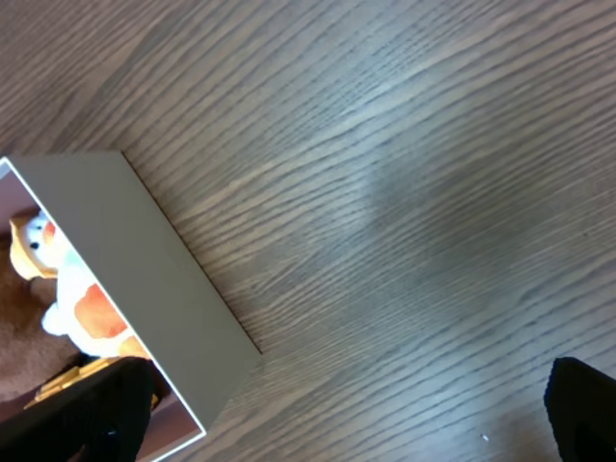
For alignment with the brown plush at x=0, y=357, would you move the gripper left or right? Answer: left
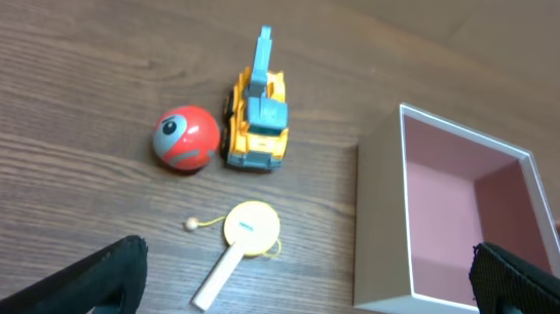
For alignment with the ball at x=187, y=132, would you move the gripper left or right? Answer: left
